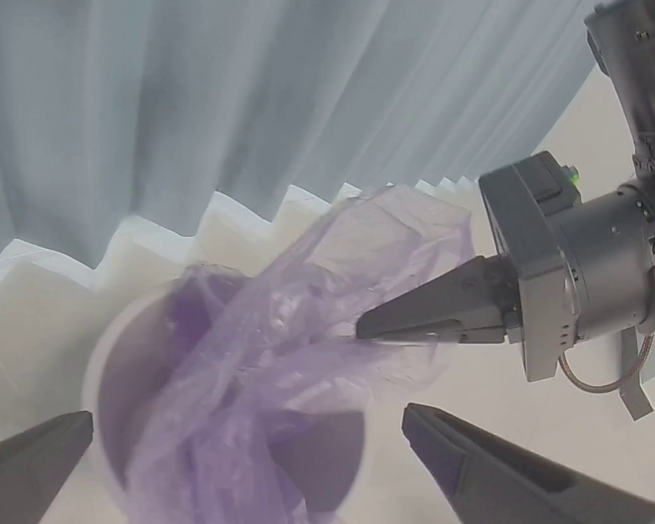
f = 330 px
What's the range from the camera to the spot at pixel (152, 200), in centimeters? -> 47.2cm
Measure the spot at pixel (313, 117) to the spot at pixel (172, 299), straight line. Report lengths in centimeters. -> 37.7cm
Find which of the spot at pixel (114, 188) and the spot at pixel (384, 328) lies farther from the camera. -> the spot at pixel (114, 188)
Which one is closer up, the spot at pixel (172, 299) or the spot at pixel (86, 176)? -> the spot at pixel (172, 299)
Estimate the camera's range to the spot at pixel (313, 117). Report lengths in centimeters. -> 50.8cm
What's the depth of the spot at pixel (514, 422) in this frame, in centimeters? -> 70.0cm
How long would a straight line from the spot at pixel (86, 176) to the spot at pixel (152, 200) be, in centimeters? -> 17.0cm
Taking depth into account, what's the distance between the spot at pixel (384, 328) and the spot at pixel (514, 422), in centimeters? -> 76.1cm
